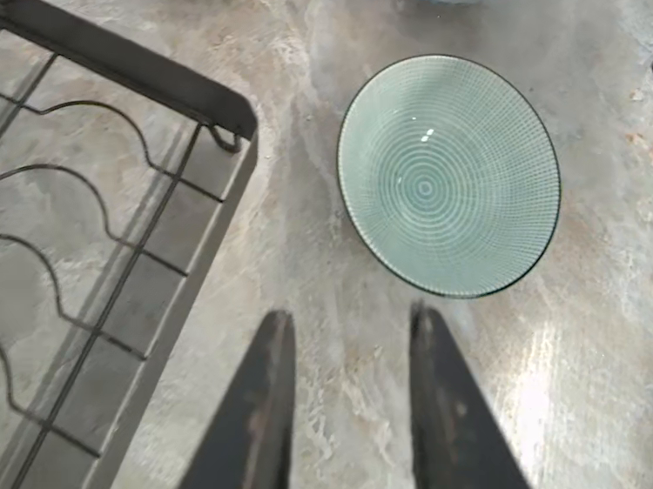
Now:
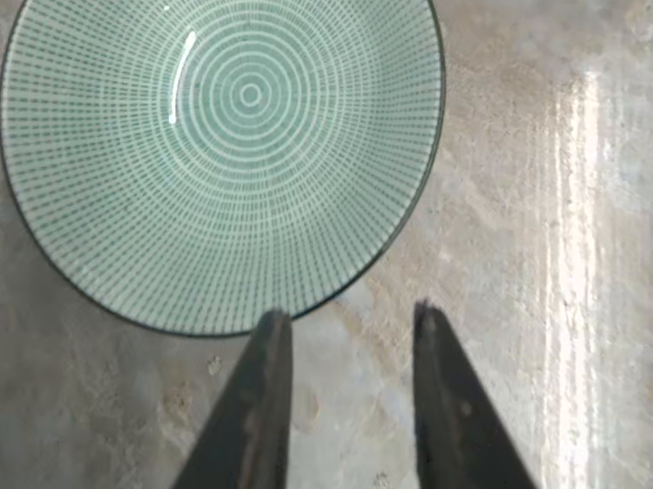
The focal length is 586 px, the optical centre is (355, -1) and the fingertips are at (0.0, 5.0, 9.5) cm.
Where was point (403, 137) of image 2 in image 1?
[526, 232]
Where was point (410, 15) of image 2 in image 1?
[538, 166]
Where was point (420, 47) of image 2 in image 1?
[543, 185]
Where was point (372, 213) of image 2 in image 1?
[501, 267]
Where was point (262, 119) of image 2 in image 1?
[430, 204]
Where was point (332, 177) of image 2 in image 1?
[474, 245]
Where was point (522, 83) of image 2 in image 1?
[575, 226]
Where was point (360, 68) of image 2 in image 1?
[495, 188]
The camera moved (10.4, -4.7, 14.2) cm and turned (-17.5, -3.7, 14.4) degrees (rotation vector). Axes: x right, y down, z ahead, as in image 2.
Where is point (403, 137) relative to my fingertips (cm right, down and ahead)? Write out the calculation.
Same point in image 1: (526, 232)
Lens distortion: small
With the camera's turn undone = (526, 232) rotated by (17.5, 3.7, -14.4) degrees = (586, -5)
Shift in x = 586 − 403 = 183 px
Pixels from centre = 586 − 355 = 231 px
Depth = (focal length × move right − pixels from centre × move ahead) ÷ shift = (586 × 10.4 − 231 × 14.2) ÷ 183 = (6094.4 − 3280.2) ÷ 183 = 2814.2 ÷ 183 = 15.4 cm
Right of the camera ≈ 1.3 cm
Down from the camera ≈ 3.4 cm
From the fingertips = (right, down, depth) − fingertips = (1.3, 3.4, 15.4) − (0.0, 5.0, 9.5) = (1.3, -1.6, 5.9) cm
If I closed now, would that point be between the fingertips? no
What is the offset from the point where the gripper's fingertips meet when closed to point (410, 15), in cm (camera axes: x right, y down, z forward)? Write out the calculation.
Same point in image 1: (538, 166)
Lens distortion: small
With the camera's turn undone = (538, 166) rotated by (17.5, 3.7, -14.4) degrees = (588, -69)
Shift in x = 588 − 410 = 178 px
Pixels from centre = 588 − 355 = 233 px
Depth = (focal length × move right − pixels from centre × move ahead) ÷ shift = (586 × 10.4 − 233 × 14.2) ÷ 178 = (6094.4 − 3308.6) ÷ 178 = 2785.8 ÷ 178 = 15.7 cm
Right of the camera = (x − centre x) × depth ÷ focal length = (410 − 355) × 15.7 ÷ 586 = 1.5 cm
Down from the camera = (y − centre y) × depth ÷ focal length = (15 − (-1)) × 15.7 ÷ 586 = 0.4 cm
From the fingertips = (right, down, depth) − fingertips = (1.5, 0.4, 15.7) − (0.0, 5.0, 9.5) = (1.5, -4.6, 6.2) cm
If I closed now, would that point be between the fingertips? no
